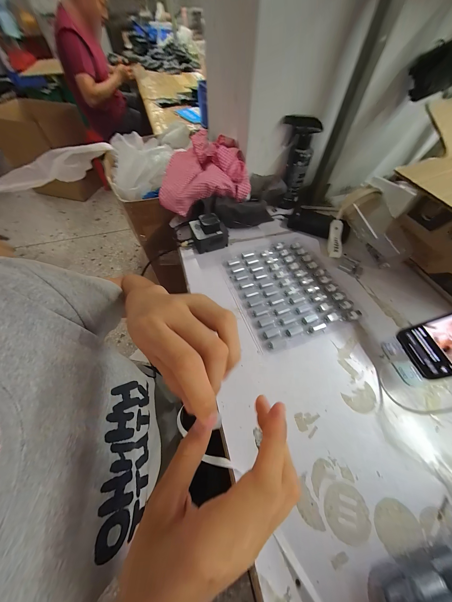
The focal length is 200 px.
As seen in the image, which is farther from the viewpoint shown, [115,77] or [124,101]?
[124,101]

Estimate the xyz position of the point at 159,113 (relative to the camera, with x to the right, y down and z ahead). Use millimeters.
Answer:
(-379, -1065, 1127)

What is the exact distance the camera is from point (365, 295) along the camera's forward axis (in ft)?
1.373

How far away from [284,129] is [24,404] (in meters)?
0.663

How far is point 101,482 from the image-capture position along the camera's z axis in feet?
0.616

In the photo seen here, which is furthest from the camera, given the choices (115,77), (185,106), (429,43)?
(115,77)

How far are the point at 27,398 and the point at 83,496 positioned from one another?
99mm

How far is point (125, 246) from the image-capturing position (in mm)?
1527

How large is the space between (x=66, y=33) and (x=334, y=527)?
220.1 centimetres

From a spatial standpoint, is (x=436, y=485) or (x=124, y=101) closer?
(x=436, y=485)

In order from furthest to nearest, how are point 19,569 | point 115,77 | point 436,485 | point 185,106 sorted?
point 115,77, point 185,106, point 436,485, point 19,569

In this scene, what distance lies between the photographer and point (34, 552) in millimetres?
138

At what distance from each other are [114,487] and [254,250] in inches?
18.04

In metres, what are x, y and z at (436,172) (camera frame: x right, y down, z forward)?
(0.358, -0.219, 0.338)

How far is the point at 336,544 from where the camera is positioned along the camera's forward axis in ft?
0.757

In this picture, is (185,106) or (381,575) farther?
(185,106)

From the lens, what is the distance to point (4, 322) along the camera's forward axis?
0.170m

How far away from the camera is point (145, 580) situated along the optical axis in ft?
0.322

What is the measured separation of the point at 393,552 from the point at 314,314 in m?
0.309

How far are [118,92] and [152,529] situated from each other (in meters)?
2.279

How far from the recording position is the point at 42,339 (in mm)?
187

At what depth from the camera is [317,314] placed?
15.39 inches

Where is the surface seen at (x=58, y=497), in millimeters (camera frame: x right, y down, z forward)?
(-131, 153, 155)
